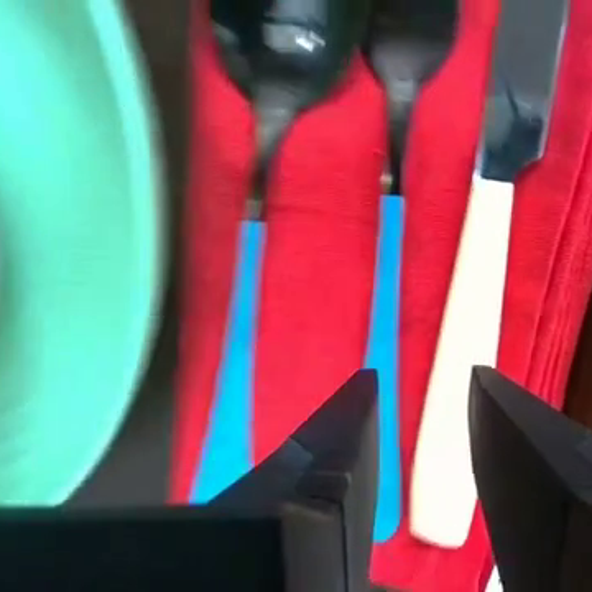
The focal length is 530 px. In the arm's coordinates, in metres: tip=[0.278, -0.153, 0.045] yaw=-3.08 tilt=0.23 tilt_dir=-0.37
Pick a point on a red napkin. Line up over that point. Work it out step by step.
Red napkin: at (319, 247)
Where the gripper would land: (436, 326)
Error right in the picture ≈ -0.035 m
Error up in the picture ≈ 0.020 m
Picture right, in the arm's axes = (cos(yaw), sin(yaw)) = (cos(-3.08), sin(-3.08)) = (-0.998, -0.062)
Picture up, in the arm's axes = (-sin(yaw), cos(yaw)) = (0.062, -0.998)
Move = error right × picture right + error up × picture up = -0.035 × (-0.998, -0.062) + 0.020 × (0.062, -0.998) = (0.036, -0.018) m
Target = tip + move = (0.278, -0.153) + (0.036, -0.018) = (0.314, -0.171) m
Length of the move = √(0.036² + (-0.018)²) = 0.040 m
Already lined up (within 0.02 m)? 0.040 ≥ 0.02, so no
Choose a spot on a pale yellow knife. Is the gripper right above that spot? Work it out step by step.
Pale yellow knife: at (467, 329)
Where the gripper would land: (436, 326)
Error right in the picture ≈ 0.008 m
Error up in the picture ≈ 0.001 m
Picture right, in the arm's axes = (cos(yaw), sin(yaw)) = (cos(-3.08), sin(-3.08)) = (-0.998, -0.062)
Picture up, in the arm's axes = (-sin(yaw), cos(yaw)) = (0.062, -0.998)
Move = error right × picture right + error up × picture up = 0.008 × (-0.998, -0.062) + 0.001 × (0.062, -0.998) = (-0.008, -0.001) m
Target = tip + move = (0.278, -0.153) + (-0.008, -0.001) = (0.270, -0.154) m
Length of the move = √((-0.008)² + (-0.001)²) = 0.008 m
Lined up (within 0.02 m)? 0.008 < 0.02, so yes
